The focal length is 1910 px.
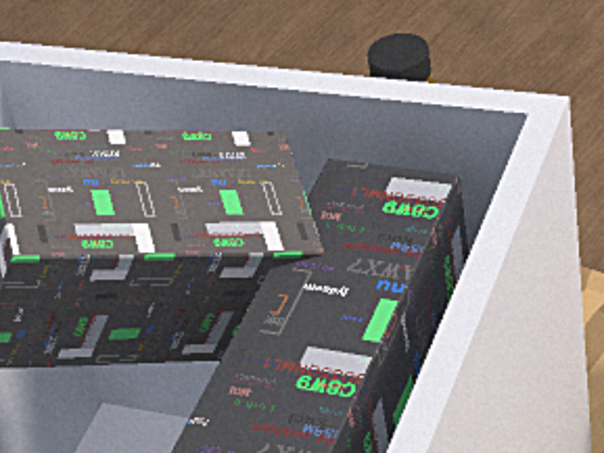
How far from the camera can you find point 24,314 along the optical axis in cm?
69.0

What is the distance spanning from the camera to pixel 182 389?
929 mm

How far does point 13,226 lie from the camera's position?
66.9 centimetres

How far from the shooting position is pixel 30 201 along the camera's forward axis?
26.71 inches

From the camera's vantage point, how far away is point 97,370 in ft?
3.093

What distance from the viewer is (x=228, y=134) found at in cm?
73.2

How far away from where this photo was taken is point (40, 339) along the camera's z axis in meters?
0.707
